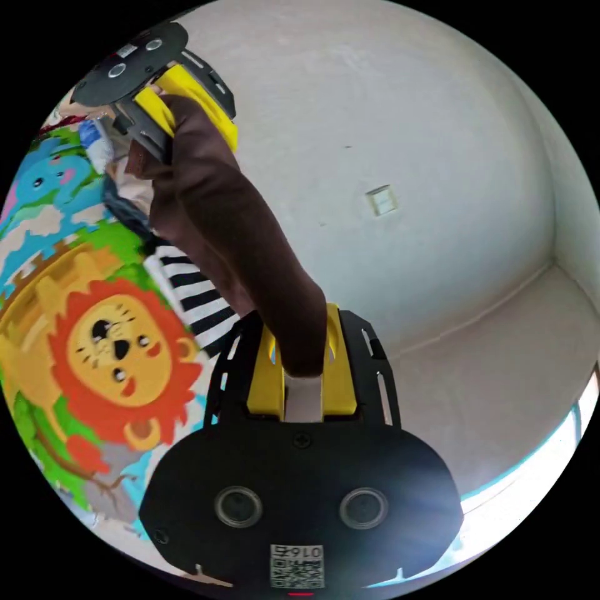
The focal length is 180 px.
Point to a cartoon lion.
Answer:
(112, 350)

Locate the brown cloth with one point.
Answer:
(244, 237)

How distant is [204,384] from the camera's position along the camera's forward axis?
452mm

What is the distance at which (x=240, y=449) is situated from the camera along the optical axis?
0.041 metres

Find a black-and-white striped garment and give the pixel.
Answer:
(190,294)
